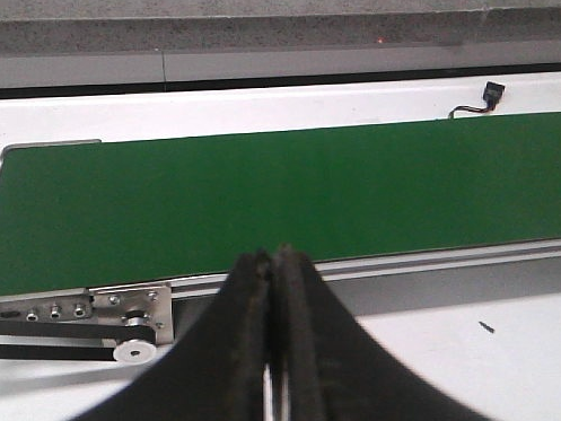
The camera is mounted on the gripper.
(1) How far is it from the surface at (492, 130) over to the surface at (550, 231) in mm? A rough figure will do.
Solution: 122
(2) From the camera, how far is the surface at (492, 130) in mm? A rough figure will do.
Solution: 503
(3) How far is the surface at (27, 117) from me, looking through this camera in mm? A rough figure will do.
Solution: 588
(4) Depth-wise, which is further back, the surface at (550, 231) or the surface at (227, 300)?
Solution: surface at (550, 231)
